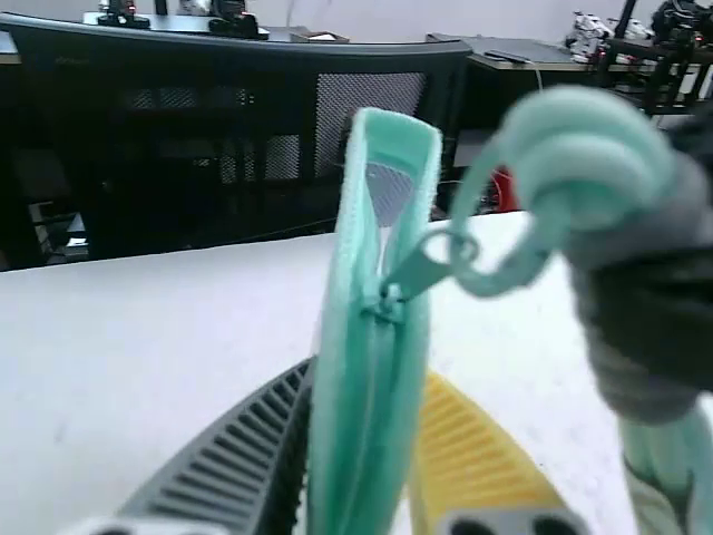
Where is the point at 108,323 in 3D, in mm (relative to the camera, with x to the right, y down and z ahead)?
(-194, 43, 393)

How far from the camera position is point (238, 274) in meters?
0.464

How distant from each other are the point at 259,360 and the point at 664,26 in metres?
1.975

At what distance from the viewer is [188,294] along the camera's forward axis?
434mm

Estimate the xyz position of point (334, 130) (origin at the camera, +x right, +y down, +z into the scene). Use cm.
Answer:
(-2.7, -16.1, 59.1)

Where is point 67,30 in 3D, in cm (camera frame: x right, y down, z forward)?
(-24.8, -20.3, 43.0)

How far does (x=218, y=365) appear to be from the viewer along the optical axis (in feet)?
1.192

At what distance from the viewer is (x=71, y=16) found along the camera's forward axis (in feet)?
4.982

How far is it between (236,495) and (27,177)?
1.593 metres

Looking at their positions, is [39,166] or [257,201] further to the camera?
[39,166]

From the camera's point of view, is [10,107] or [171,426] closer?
[171,426]

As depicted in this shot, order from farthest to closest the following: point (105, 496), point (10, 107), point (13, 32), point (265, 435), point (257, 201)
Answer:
point (10, 107) > point (257, 201) > point (13, 32) > point (105, 496) > point (265, 435)

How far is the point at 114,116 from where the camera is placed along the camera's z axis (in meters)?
0.508

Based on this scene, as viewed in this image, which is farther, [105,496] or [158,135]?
[158,135]

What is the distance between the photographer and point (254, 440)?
9.9 cm

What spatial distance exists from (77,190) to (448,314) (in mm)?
451

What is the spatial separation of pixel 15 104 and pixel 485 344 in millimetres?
1360

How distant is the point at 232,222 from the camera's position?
2.111ft

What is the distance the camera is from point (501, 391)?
36.3 cm

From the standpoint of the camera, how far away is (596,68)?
1.770 metres

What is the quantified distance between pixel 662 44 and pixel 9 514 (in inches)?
83.46

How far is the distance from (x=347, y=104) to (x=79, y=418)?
1.330 ft

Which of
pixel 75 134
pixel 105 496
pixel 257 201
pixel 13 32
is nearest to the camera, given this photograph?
pixel 105 496
